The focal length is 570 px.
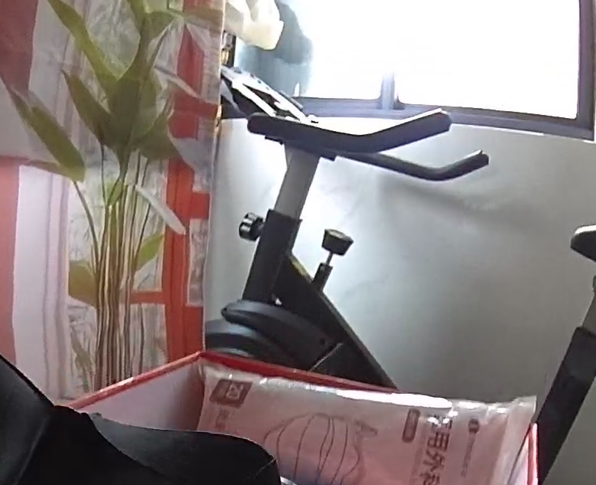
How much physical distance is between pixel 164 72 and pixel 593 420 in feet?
3.421

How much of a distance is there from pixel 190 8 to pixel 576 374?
840 millimetres

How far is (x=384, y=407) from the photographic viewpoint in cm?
42.4

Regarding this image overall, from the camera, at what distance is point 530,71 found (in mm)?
1264

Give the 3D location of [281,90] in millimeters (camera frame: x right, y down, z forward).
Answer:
(-42, -433, 1574)

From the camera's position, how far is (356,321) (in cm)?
129.3

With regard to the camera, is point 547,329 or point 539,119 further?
point 539,119

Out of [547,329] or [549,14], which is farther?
[549,14]

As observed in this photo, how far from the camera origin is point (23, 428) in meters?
0.236

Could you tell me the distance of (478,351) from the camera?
115.4cm

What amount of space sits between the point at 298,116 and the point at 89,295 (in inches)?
21.45

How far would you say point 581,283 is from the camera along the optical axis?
1060mm

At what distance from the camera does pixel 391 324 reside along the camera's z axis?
1.252 meters

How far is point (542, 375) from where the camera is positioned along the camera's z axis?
3.555 ft

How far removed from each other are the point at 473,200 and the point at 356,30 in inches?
23.89

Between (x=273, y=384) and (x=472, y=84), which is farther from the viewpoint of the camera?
(x=472, y=84)

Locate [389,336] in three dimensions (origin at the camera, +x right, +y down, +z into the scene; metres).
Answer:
(0.204, 0.206, 1.254)
